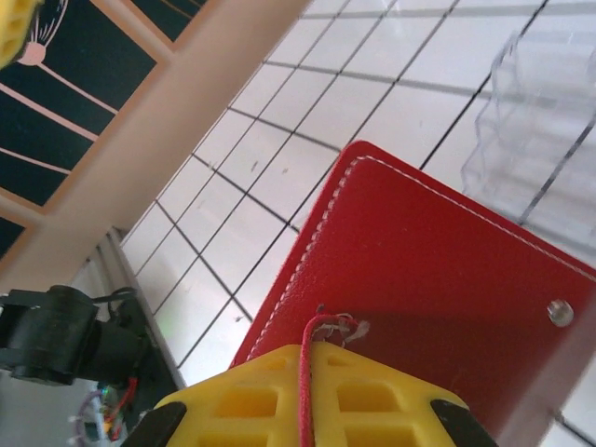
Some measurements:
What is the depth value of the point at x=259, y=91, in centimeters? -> About 59.0 cm.
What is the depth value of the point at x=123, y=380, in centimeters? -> About 41.0 cm.
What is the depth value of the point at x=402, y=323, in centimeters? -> About 9.2 cm.
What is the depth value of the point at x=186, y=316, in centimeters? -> About 43.1 cm.
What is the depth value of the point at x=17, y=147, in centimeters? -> About 54.9 cm.
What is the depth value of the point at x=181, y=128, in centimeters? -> About 67.0 cm.
